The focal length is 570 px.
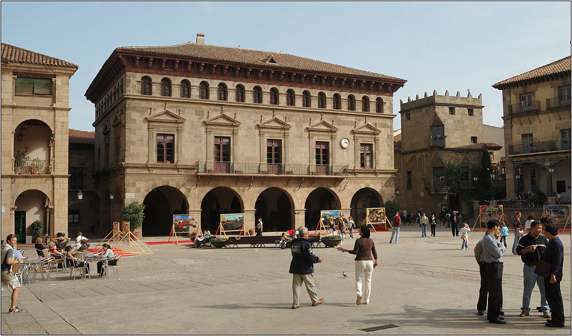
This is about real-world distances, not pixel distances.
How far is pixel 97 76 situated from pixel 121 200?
10829 mm

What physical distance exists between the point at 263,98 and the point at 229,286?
26900 mm

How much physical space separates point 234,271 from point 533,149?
35.3 metres

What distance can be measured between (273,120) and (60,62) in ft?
48.1

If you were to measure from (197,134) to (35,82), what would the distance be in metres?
10.7

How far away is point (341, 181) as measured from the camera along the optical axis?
4175 centimetres

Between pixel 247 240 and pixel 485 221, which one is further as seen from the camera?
pixel 485 221

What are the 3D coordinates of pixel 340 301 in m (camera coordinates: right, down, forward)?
(1.09, 2.68, 11.45)

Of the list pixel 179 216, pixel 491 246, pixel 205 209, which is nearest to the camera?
pixel 491 246

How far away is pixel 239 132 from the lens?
1533 inches

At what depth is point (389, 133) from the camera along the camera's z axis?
144 ft

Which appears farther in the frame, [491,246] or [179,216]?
[179,216]

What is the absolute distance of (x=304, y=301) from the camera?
452 inches

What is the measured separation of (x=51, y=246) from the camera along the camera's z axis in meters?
19.0

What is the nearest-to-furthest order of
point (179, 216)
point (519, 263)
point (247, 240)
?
point (519, 263), point (247, 240), point (179, 216)

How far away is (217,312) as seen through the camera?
10453 mm

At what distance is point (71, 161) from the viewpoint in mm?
46531

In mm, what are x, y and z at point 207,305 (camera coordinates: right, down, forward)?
(-1531, 2704, 11227)

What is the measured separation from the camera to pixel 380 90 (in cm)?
4391

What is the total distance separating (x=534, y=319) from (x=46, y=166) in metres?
28.3

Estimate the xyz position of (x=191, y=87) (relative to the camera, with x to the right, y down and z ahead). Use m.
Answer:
(-6.26, -5.33, 37.84)

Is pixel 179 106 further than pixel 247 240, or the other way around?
pixel 179 106

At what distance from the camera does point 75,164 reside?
46531 millimetres
